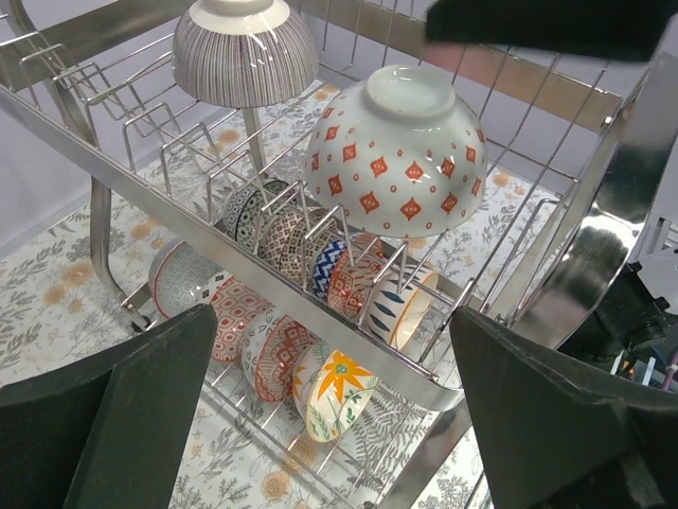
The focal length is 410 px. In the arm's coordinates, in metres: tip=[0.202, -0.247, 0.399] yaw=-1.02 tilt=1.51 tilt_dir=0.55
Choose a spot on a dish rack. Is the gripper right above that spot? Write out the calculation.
Dish rack: at (57, 90)
Where the gripper would land: (316, 482)
Offset right in the picture ~ -0.214 m
Offset up in the picture ~ 0.222 m
Picture right, in the arm's axes = (cos(yaw), sin(yaw)) = (cos(-1.02), sin(-1.02)) = (0.523, -0.852)
Picture up, in the arm's axes = (-sin(yaw), cos(yaw)) = (0.852, 0.523)
Move = offset right * picture right + offset up * picture up = -0.214 * (0.523, -0.852) + 0.222 * (0.852, 0.523) = (0.077, 0.298) m
New position = tip + move = (0.202, -0.247) + (0.077, 0.298) = (0.279, 0.051) m
Length of the move = sqrt(0.077**2 + 0.298**2) = 0.308 m
Lined up (within 0.02 m)? 0.308 >= 0.02, so no
